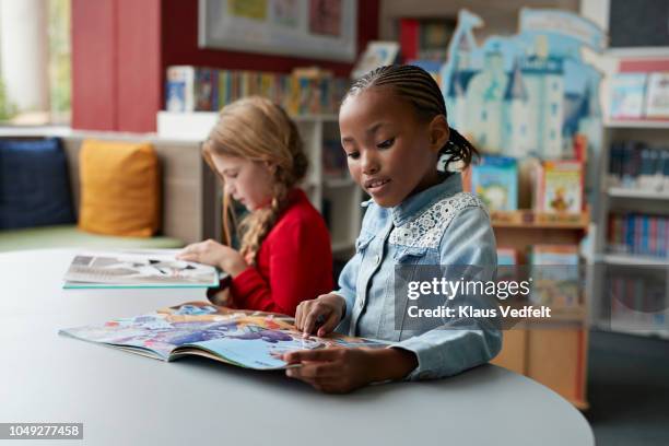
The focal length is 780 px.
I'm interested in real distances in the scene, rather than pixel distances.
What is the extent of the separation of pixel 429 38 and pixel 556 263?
8.46 ft

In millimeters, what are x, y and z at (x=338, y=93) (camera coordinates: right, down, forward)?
(22, -742, 4453)

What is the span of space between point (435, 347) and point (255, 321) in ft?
0.95

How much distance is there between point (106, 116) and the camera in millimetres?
3820

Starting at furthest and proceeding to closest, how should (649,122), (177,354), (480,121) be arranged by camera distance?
(649,122) → (480,121) → (177,354)

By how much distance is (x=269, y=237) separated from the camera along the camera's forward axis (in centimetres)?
173

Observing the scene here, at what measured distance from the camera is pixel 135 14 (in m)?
3.62

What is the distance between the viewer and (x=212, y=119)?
3268 mm

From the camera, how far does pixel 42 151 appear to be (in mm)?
3451

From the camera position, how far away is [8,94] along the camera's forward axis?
13.6 feet

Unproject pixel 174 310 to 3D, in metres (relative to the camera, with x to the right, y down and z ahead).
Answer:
(-0.24, 0.13, 1.18)

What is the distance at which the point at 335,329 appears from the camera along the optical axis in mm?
1160

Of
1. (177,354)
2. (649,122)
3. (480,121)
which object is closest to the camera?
(177,354)

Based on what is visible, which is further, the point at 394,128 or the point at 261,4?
the point at 261,4

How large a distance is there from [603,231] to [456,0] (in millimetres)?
1723

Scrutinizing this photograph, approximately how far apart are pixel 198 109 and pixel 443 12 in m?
2.04

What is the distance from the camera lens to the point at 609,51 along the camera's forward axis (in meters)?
4.23

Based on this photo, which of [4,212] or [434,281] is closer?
[434,281]

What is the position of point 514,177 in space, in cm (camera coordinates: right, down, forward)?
(65, -16, 283)

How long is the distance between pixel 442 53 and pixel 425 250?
4.07m

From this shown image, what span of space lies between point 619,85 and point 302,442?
3.86 m

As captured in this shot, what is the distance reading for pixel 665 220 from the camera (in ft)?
13.5

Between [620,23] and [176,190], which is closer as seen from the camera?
[176,190]
